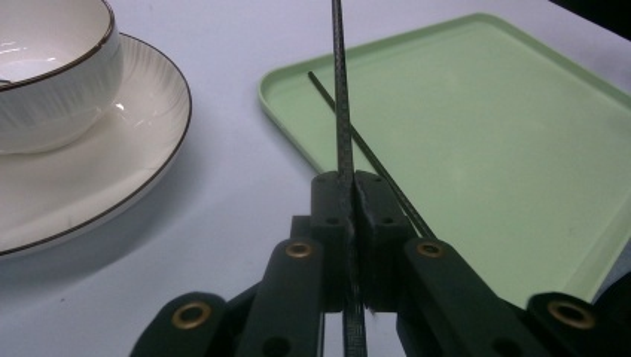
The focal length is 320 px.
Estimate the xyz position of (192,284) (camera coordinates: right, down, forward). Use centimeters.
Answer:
(-6.3, 5.6, 16.7)

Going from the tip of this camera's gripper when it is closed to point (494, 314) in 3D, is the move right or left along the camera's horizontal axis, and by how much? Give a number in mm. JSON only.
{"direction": "right", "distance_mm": 19}

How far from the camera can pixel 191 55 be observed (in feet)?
0.92

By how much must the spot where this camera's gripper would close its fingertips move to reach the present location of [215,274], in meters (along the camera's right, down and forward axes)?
(-0.064, 0.045, 0.060)

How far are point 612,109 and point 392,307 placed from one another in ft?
1.44

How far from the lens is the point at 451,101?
30.8 centimetres

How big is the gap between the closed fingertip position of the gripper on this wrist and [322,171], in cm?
10.6

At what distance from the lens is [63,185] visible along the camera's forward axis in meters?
0.18

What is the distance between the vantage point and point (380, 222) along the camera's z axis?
77 millimetres

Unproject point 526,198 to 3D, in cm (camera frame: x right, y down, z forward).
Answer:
(16.5, 1.6, 24.9)

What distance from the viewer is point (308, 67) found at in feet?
0.95

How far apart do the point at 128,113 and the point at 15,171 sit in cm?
7.0

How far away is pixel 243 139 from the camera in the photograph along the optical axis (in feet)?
0.77

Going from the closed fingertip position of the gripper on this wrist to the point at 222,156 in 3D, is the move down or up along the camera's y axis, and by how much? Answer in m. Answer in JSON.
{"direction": "up", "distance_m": 0.021}

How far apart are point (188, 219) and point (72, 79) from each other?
8.9 centimetres

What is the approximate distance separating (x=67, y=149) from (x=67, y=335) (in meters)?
0.11

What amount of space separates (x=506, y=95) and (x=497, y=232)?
0.594 ft

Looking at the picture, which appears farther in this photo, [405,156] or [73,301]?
[405,156]

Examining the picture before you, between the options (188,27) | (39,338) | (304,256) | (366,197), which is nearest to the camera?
(304,256)

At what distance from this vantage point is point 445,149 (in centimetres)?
26.5

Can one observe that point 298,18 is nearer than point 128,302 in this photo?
No

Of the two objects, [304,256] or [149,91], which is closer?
[304,256]

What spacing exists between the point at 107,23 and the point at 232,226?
0.434 ft

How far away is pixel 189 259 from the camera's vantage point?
0.571 ft

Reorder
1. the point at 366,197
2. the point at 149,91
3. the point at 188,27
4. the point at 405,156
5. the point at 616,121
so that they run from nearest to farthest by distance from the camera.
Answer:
1. the point at 366,197
2. the point at 149,91
3. the point at 405,156
4. the point at 188,27
5. the point at 616,121

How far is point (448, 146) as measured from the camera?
267 millimetres

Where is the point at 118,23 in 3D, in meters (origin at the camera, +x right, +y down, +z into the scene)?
(-0.176, -0.139, 0.286)
